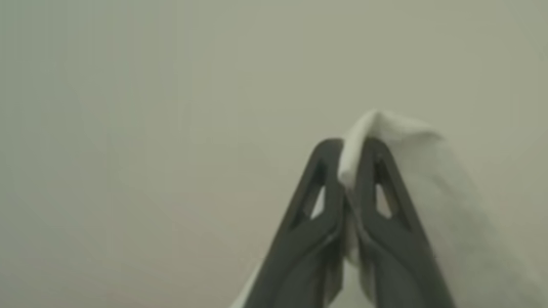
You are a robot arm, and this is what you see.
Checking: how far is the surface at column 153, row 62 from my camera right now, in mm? roughly 342 millimetres
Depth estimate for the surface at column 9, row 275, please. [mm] roughly 254 millimetres
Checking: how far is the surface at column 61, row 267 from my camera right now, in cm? roughly 25.4 centimetres
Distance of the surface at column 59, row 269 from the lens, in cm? roughly 25.4 centimetres
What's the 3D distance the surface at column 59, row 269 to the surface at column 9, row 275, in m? roughly 0.021 metres
